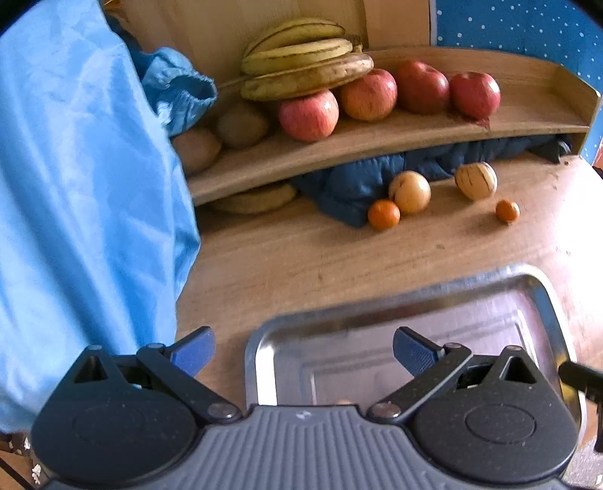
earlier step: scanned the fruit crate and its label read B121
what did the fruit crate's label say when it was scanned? B121
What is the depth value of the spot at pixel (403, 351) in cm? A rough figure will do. around 12 cm
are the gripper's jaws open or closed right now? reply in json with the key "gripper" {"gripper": "open"}
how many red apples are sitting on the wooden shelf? there are four red apples on the shelf.
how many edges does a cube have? twelve edges
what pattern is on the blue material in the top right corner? small white dots
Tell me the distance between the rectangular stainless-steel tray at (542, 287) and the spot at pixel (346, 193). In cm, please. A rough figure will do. around 23 cm
